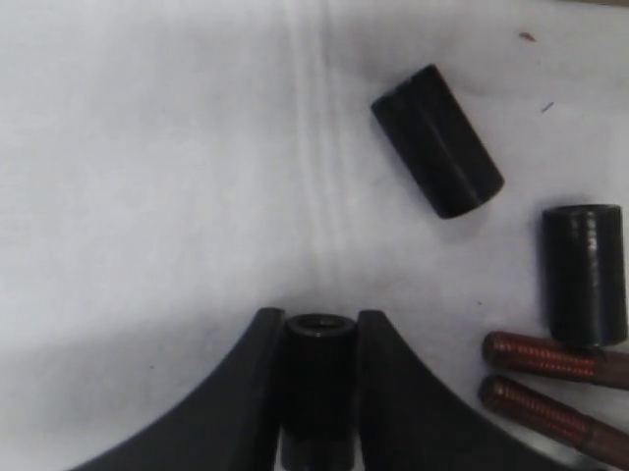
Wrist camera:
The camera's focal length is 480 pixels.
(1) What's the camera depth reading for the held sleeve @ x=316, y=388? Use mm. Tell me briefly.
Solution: About 104 mm from the camera.
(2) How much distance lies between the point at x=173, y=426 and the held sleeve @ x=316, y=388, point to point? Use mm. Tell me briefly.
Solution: It comes to 41 mm.
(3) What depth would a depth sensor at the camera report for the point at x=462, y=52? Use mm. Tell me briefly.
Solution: 125 mm, roughly.
